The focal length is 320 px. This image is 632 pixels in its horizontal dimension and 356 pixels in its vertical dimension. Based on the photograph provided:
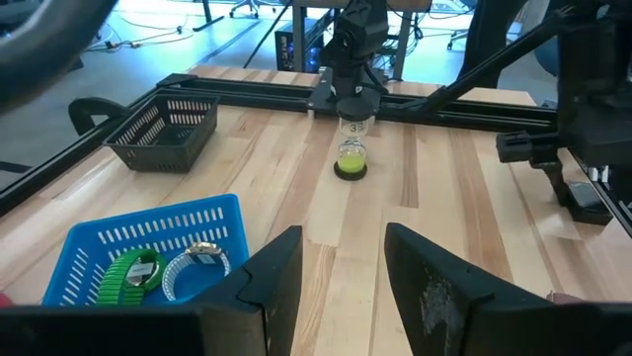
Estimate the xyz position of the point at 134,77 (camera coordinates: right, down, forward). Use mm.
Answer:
(-1683, -949, 2915)

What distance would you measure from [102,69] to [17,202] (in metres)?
3.355

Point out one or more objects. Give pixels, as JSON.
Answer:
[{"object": "silvery ring", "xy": [195, 267]}]

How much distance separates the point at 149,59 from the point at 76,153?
10.955 feet

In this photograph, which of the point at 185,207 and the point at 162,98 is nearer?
the point at 185,207

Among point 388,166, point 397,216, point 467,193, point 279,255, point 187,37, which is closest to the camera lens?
point 279,255

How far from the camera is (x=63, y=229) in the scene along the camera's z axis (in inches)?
14.41

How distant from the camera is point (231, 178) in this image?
440 millimetres

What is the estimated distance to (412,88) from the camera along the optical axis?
26.32 inches

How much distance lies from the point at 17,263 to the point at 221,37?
402.7 centimetres

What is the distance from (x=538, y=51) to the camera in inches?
73.19

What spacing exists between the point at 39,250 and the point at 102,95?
9.371 feet

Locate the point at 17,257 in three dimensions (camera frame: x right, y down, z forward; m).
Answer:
(-0.318, 0.081, 0.335)

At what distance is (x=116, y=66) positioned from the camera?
3.131 metres

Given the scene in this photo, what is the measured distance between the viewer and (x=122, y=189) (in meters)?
0.421

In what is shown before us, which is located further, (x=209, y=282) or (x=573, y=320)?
(x=209, y=282)

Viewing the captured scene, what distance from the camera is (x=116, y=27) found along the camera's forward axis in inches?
159.05

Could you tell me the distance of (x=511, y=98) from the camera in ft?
2.032
